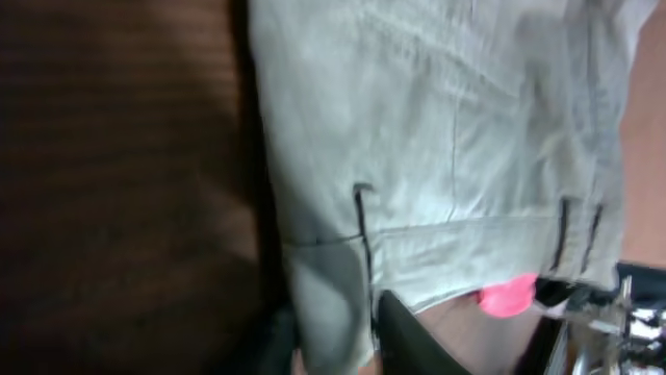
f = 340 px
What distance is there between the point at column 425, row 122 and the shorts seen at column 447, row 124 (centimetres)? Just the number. 1.8
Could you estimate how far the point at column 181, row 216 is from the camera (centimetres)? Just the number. 7.3
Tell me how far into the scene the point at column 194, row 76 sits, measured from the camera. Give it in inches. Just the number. 2.8
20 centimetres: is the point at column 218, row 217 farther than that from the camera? No.
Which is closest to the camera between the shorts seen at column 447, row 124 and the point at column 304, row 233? point at column 304, row 233
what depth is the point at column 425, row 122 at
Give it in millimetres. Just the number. 140
